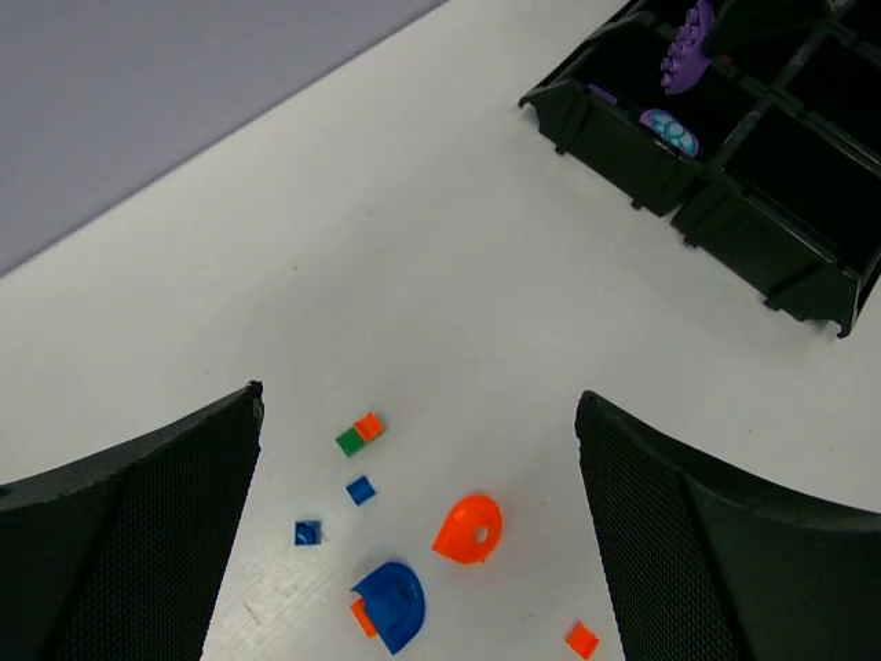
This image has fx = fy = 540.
If the gripper moved a little to the left in this view, would it get closer to the small orange brick at (582,641)?
A. yes
B. no
B
For a person facing the camera, which one is on their left, the orange rounded lego at (470,536) or the purple lego brick at (686,62)?
A. the orange rounded lego
B. the purple lego brick
B
To extend this photo's scene beyond the gripper, continuing away from the purple lego brick at (686,62), should I add canvas on the left or right edge?
A. right
B. left
B
